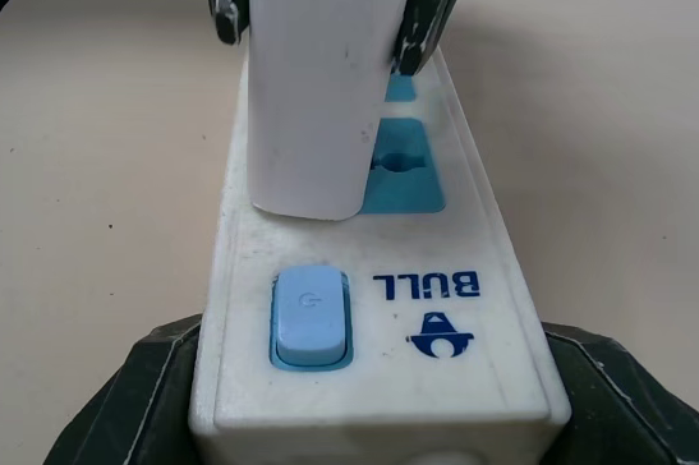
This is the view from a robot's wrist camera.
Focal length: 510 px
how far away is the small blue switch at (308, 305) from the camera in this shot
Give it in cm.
8.1 cm
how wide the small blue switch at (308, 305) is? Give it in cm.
1.1 cm
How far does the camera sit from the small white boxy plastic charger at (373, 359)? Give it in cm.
7.8 cm
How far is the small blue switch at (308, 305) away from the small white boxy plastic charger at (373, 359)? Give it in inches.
0.5 in
